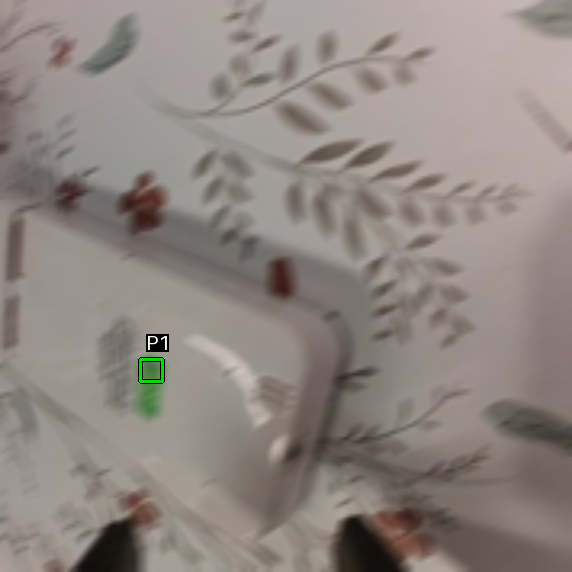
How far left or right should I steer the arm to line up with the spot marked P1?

left by 19 mm

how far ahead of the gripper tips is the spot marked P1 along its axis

35 mm

